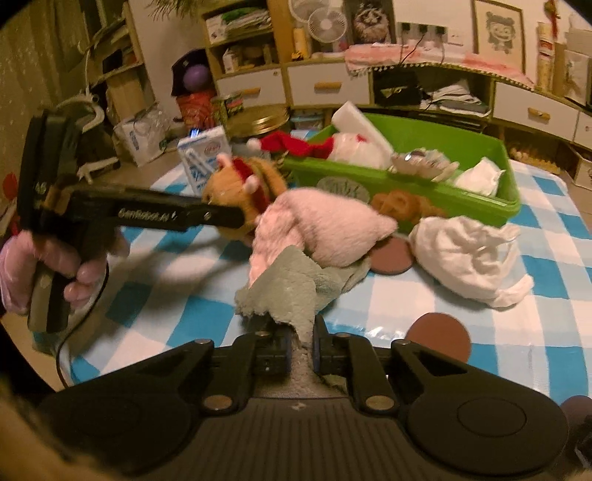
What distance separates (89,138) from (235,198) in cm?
208.7

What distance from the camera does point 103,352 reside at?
0.705 feet

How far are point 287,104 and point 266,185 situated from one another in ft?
3.697

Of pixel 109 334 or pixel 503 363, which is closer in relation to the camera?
pixel 503 363

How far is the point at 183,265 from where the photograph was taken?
0.951ft

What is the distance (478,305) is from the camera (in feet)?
0.638

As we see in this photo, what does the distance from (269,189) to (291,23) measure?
4.232 ft

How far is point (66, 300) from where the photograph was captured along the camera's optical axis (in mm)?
165

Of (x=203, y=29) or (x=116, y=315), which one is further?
(x=203, y=29)

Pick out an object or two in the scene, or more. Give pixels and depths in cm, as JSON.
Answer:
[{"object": "pink plush", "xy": [326, 229], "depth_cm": 21.1}, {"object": "cookie-like toy", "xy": [398, 204], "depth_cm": 25.0}, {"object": "green bin", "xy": [444, 192], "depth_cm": 20.8}, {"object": "grey-green fuzzy cloth", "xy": [292, 292], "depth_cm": 13.5}]

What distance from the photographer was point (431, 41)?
0.884 m

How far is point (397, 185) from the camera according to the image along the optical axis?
0.234m

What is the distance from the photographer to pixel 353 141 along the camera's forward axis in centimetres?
26.5

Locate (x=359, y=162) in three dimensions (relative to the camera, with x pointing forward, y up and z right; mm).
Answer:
(261, 95, 62)

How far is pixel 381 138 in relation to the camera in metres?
0.345

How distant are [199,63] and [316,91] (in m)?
0.676

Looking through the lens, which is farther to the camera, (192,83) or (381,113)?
(192,83)

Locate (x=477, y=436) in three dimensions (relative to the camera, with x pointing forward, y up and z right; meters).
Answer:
(0.038, -0.036, 0.036)
